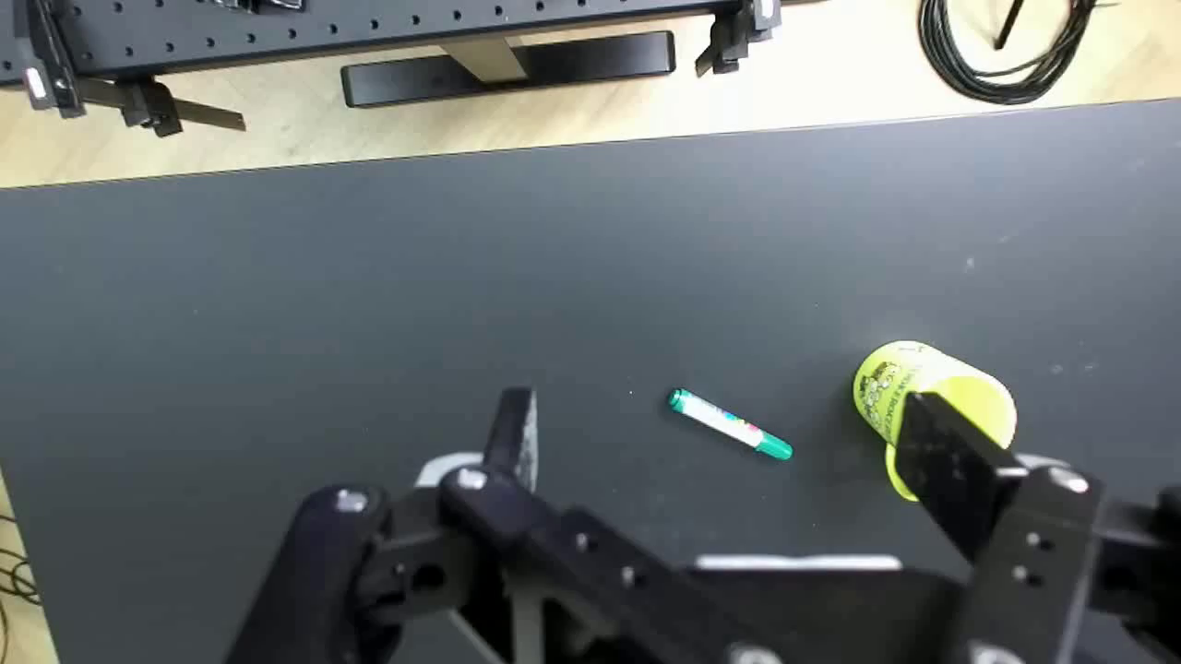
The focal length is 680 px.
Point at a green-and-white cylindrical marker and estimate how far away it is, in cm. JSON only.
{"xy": [686, 402], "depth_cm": 58.4}
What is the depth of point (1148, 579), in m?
0.112
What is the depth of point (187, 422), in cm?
60.3
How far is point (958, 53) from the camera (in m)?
1.271
